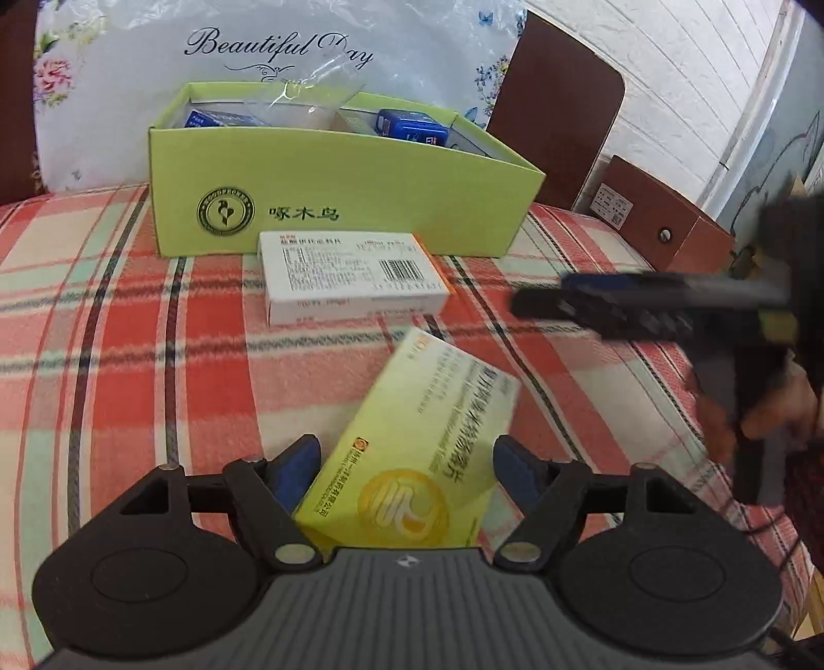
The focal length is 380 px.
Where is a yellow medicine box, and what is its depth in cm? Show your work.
Pixel: (412, 459)
Edge pixels: (347, 426), (490, 500)
Span in pixels = √((490 − 347)² + (500 − 426)²) = 161 px
True span ≈ 6.3 cm
Depth = focal length × true span ÷ span in pixels = 380 × 6.3 ÷ 161 = 14.9 cm
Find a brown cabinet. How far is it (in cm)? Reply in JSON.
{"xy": [665, 217], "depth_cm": 43.9}
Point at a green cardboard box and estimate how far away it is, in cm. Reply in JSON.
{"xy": [335, 206], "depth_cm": 23.1}
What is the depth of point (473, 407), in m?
0.170
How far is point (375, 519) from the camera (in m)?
0.121
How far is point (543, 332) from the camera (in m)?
0.276
